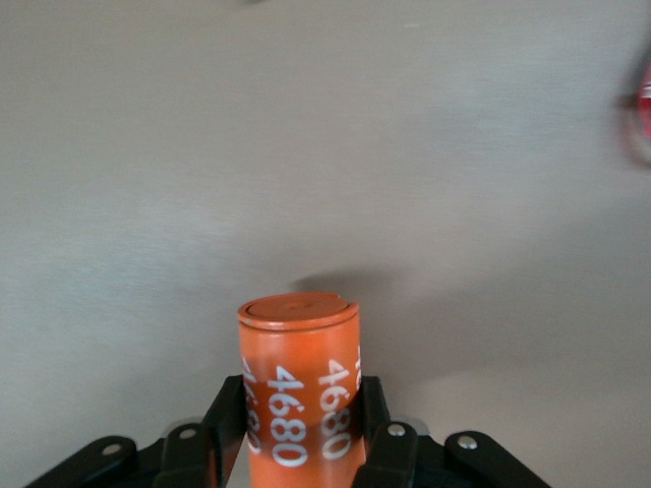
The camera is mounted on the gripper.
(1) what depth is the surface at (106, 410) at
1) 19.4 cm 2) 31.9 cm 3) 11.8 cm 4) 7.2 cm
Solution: 1
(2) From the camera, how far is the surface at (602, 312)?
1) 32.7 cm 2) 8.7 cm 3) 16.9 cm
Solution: 3
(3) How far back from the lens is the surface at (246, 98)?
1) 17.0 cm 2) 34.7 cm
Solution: 1
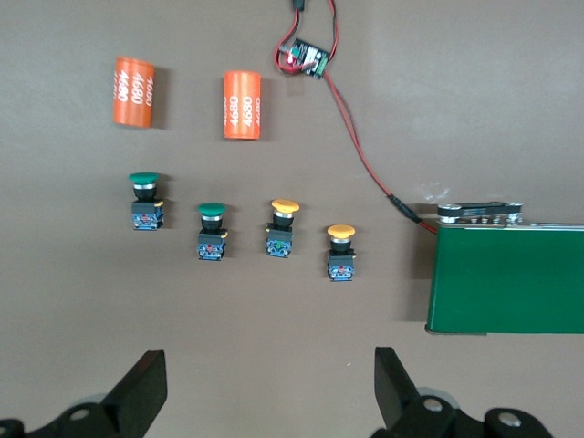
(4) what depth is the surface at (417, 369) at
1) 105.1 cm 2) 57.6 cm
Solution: 2
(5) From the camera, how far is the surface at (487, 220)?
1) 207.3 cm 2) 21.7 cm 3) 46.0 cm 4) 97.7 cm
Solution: 3
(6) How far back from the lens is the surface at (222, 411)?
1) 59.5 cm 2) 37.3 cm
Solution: 1
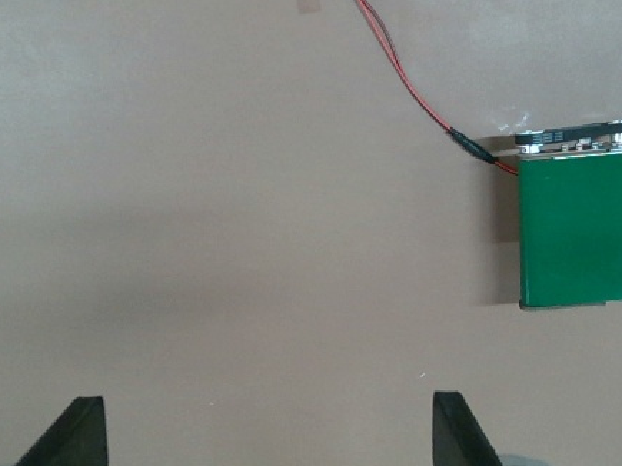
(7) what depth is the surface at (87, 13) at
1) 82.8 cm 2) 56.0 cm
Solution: 2
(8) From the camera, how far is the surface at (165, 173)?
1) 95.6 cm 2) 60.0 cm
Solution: 2
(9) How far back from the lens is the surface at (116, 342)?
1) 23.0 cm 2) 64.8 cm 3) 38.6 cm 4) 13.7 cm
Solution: 2
